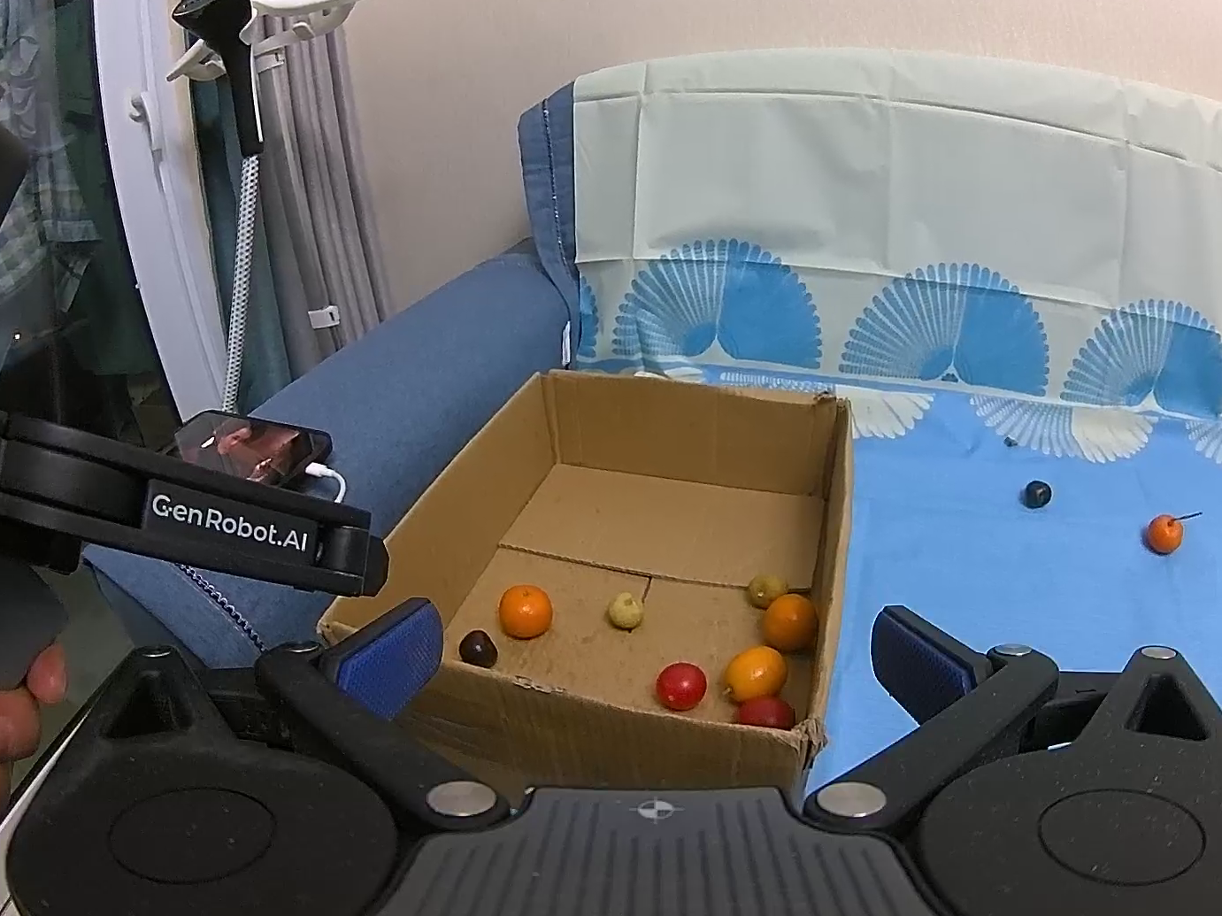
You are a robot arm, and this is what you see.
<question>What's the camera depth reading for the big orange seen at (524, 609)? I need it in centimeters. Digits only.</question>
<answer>44.3</answer>
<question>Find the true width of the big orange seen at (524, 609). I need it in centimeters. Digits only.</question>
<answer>3.8</answer>
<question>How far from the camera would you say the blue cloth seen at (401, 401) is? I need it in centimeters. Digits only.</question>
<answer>54.4</answer>
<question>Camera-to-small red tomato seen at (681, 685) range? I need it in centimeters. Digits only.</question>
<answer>38.8</answer>
